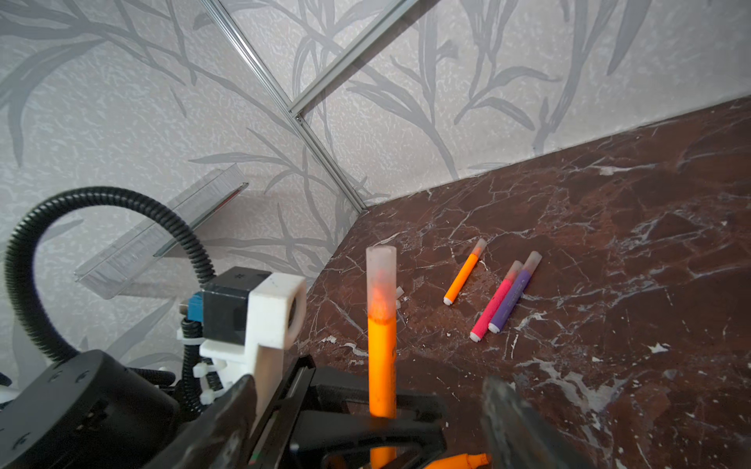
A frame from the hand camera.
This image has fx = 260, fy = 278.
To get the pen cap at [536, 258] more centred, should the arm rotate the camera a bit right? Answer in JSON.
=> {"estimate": "yes"}
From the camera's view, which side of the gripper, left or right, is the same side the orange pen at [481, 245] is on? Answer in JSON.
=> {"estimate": "right"}
